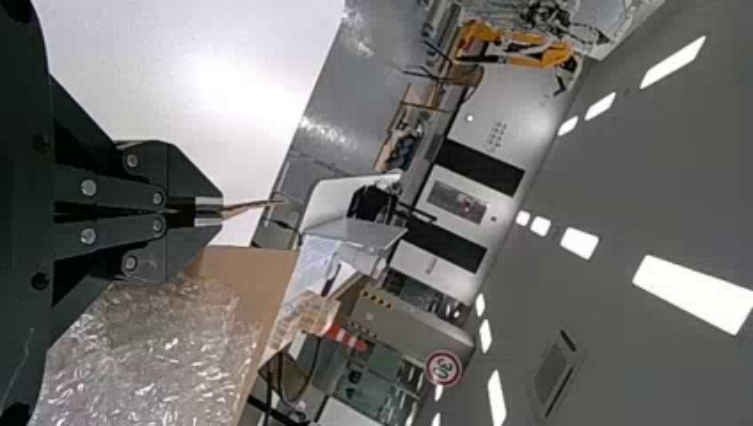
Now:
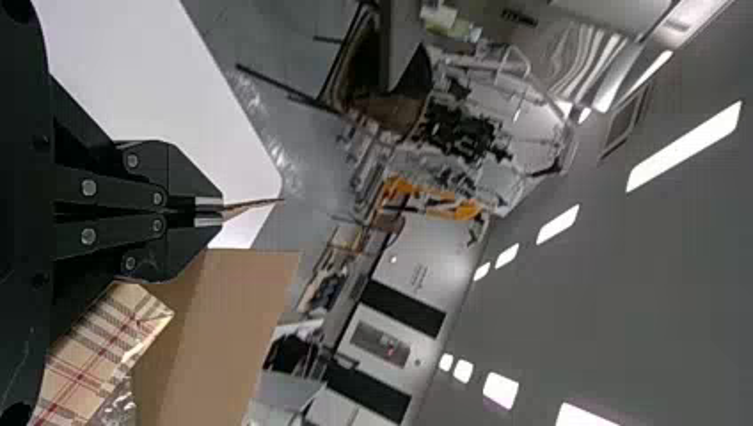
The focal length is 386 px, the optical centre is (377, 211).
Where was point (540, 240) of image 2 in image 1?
[645, 84]
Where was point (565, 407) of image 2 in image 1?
[648, 259]
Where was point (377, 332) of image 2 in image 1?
[453, 191]
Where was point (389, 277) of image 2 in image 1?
[466, 136]
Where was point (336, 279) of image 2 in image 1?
[411, 139]
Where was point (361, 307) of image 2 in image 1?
[437, 168]
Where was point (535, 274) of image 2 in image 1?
[633, 124]
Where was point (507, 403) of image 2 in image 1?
[585, 254]
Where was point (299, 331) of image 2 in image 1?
[378, 183]
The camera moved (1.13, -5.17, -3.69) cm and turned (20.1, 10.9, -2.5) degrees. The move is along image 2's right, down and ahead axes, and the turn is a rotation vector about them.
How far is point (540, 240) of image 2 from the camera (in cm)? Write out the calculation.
In image 1: (645, 84)
Lens distortion: small
Corrected for the turn = (645, 84) rotated by (-20.1, -10.9, 2.5) degrees = (541, 238)
Shift in y = 238 - 240 = -2 px, too small to triangulate
Depth by eye ≈ 608.2 cm
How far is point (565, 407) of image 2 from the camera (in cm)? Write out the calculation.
In image 1: (648, 259)
Lens distortion: small
Corrected for the turn = (648, 259) rotated by (-20.1, -10.9, 2.5) degrees = (567, 406)
Shift in x = 567 - 565 = 2 px, too small to triangulate
Depth by eye ≈ 325.1 cm
